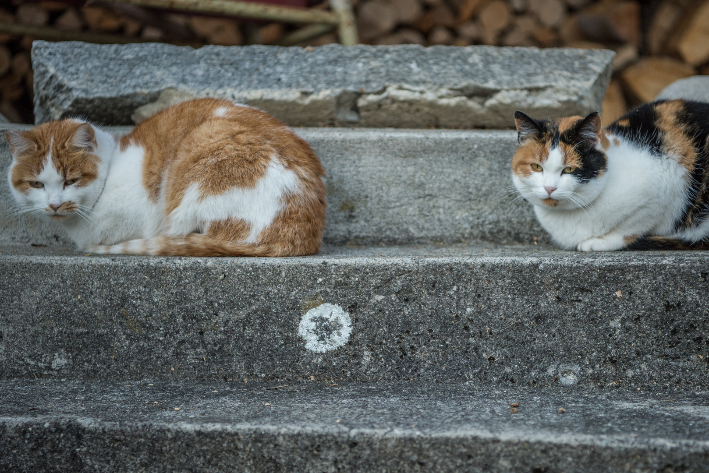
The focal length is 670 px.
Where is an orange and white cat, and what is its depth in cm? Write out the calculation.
Location: (175, 184)
Edge pixels: (11, 172), (322, 192)
Size in the image = sqrt((322 - 11)^2 + (192 - 172)^2) = 312 px
Actual size: about 39.0 cm
Distance = focal length * actual size / size in the image = 670 * 39.0 / 312 = 83.8 cm
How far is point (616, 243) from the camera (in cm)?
81.4
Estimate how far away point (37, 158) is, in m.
0.830
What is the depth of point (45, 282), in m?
0.747
